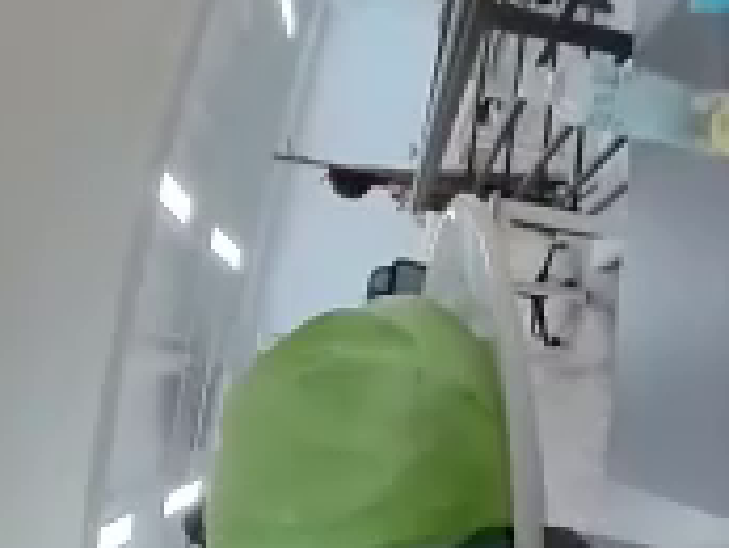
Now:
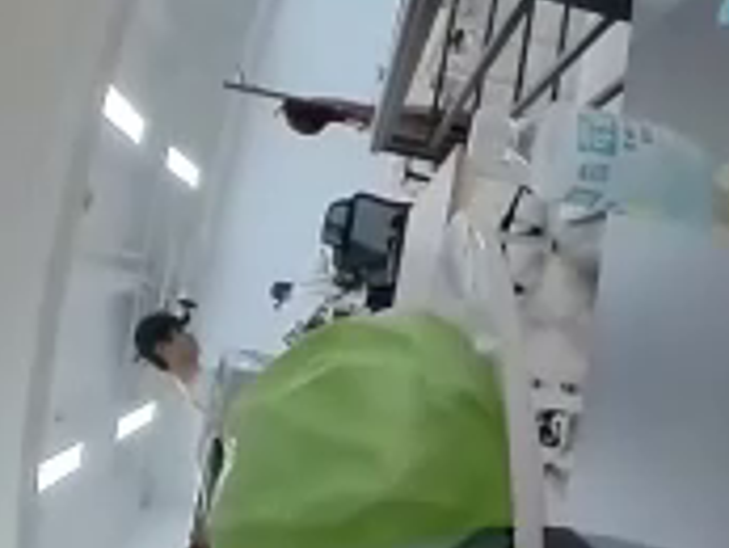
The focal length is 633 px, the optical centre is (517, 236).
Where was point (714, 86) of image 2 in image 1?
[694, 67]
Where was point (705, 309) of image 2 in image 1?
[702, 224]
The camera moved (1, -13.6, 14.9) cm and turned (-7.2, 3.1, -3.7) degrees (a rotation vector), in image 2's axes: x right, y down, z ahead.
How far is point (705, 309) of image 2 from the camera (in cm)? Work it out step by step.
Same point in image 1: (702, 224)
Lens distortion: small
Without the rotation = (702, 224) rotated by (7.2, -3.1, 3.7) degrees = (670, 155)
Parallax in y = 155 - 309 = -154 px
Pixels from centre = 155 - 236 = -81 px
Depth = (focal length · move down - pixels from centre · move ahead) / parallax = (633 · (-13.6) - (-81) · 14.9) / (-154) = (-8608.8 - (-1206.9)) / (-154) = -7401.9 / (-154) = 48.1 cm
